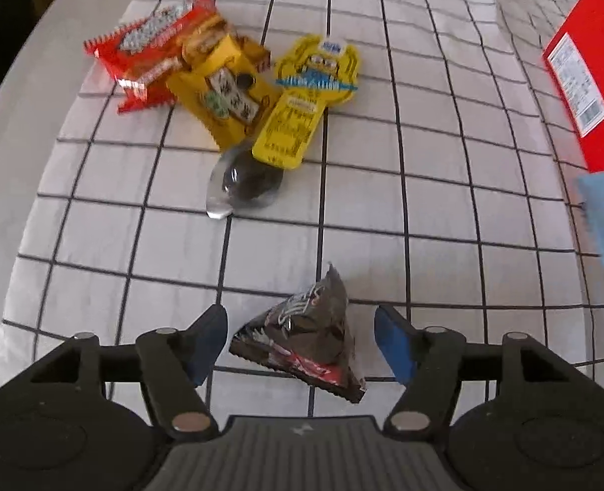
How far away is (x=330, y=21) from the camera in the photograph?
25.3 cm

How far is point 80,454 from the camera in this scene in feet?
0.154

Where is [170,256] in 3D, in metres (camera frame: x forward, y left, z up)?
(0.179, 0.065, -0.006)

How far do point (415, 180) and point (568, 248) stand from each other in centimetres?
12.4

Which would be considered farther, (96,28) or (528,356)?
(96,28)

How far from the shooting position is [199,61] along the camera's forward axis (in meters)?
0.185

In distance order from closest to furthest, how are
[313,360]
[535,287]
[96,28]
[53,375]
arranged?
[53,375] < [313,360] < [535,287] < [96,28]

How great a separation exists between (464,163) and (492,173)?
0.022 meters

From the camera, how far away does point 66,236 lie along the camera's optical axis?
0.570 ft

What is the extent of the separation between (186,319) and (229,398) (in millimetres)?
42

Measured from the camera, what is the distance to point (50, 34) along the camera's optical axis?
225 mm

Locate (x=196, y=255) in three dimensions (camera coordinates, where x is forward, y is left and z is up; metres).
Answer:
(0.180, 0.053, -0.006)

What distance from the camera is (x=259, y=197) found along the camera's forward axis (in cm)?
19.2

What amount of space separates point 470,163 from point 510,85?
108mm

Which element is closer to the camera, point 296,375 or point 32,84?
point 296,375

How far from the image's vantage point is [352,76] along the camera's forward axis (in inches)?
8.60

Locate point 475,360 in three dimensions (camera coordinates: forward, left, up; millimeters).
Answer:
(86, -44, -30)

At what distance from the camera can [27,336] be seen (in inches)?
6.00

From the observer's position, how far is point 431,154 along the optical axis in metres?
0.219

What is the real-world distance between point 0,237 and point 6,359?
0.236ft

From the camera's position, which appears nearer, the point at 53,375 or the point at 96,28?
the point at 53,375

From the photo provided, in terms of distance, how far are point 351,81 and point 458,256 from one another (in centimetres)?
12.4

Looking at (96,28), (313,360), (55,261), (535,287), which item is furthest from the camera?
(96,28)
